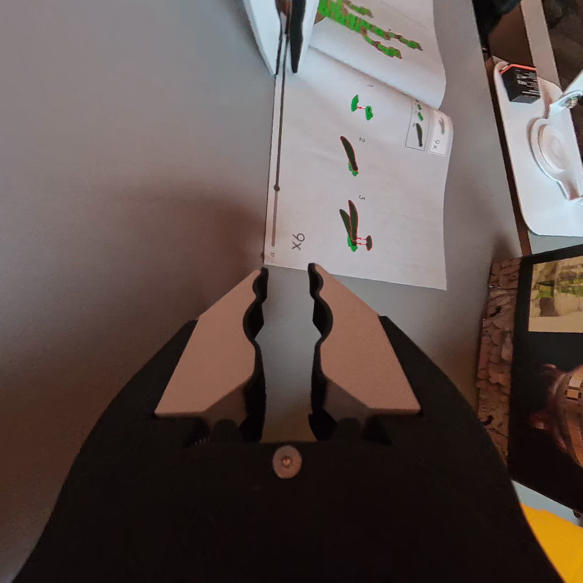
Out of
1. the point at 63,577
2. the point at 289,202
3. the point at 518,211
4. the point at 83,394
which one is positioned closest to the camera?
the point at 63,577

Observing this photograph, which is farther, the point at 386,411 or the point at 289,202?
the point at 289,202

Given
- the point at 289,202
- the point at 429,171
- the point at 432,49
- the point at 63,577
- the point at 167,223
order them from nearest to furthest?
the point at 63,577 < the point at 167,223 < the point at 289,202 < the point at 429,171 < the point at 432,49

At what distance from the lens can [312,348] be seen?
0.577 feet

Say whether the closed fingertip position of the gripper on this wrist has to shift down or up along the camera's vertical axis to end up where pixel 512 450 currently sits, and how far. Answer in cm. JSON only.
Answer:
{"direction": "down", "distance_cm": 13.7}

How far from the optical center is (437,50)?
26.5 cm

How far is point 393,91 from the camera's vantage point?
230mm

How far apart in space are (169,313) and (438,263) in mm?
231

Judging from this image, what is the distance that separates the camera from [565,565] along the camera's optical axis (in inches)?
5.08

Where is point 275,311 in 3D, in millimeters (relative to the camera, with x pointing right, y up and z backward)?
(-11, -14, -170)

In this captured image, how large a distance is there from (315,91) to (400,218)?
12.9 centimetres

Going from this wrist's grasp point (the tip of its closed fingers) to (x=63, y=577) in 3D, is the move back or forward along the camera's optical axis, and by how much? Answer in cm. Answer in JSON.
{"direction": "back", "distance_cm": 11.6}

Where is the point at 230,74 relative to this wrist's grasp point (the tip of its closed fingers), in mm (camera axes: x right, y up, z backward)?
(-44, 146, -27)

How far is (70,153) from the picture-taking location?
0.456ft

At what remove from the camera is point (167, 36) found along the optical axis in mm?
167

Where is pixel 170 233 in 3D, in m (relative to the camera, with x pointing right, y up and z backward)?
(-0.075, 0.036, -0.152)

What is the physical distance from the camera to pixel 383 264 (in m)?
0.207

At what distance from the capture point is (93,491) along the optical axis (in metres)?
0.049

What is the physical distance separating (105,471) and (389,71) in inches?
12.94

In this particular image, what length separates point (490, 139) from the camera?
28.5cm

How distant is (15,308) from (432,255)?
294mm

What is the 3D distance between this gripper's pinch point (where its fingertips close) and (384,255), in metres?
0.100

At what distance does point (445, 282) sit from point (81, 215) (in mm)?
281

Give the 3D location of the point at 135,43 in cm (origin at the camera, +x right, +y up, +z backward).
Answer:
(-10.1, 16.1, -15.9)

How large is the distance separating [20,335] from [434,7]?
48.6 cm

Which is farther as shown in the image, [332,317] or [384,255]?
[384,255]
